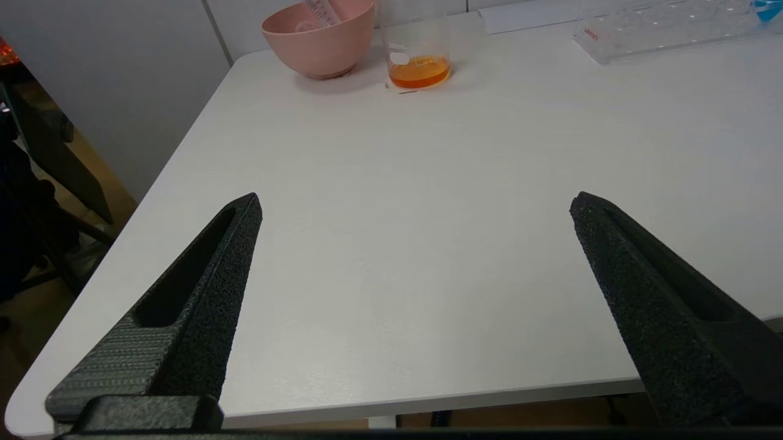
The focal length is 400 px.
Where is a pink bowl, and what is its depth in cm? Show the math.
Position in the image: (322, 52)
Endpoints: (266, 39), (371, 39)
Apparent size = 371 - 266 = 105 px
Actual size ≈ 12.8 cm
Depth = focal length * actual size / apparent size = 400 * 12.8 / 105 = 48.8 cm
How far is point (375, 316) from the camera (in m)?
0.254
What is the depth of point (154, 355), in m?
0.067
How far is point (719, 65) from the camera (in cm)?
38.4
